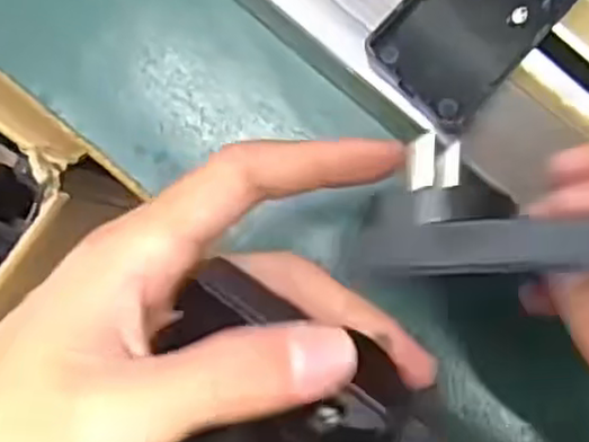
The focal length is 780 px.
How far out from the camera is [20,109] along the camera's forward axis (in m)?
0.357

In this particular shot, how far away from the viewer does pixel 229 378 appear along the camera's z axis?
189 millimetres

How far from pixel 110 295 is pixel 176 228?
0.024m

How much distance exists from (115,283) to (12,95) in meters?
0.175

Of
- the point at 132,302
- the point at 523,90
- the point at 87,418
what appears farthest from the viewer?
the point at 523,90

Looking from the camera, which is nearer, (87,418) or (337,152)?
(87,418)

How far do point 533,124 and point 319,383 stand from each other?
12.9 centimetres

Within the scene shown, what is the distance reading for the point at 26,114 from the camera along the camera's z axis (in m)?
0.355

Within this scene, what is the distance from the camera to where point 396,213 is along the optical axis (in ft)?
0.666

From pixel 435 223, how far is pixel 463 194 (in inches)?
0.50

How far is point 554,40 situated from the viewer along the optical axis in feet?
0.897

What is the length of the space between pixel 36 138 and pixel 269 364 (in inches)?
8.60

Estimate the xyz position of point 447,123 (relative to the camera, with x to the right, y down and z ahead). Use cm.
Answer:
(5.2, -3.3, 26.1)

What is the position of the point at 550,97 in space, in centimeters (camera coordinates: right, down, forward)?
(9.0, -4.4, 26.5)

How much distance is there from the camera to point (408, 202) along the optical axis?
0.202 m

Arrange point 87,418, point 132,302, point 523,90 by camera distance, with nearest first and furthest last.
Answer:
point 87,418, point 132,302, point 523,90

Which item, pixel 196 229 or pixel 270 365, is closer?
pixel 270 365

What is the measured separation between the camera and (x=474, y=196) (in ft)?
0.660

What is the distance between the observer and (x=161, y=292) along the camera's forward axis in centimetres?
21.9

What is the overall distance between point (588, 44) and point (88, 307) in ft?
0.625

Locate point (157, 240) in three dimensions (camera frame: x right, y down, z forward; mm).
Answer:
(-36, 5, 214)

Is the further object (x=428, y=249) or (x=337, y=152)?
(x=337, y=152)

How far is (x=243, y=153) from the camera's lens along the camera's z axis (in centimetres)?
22.3
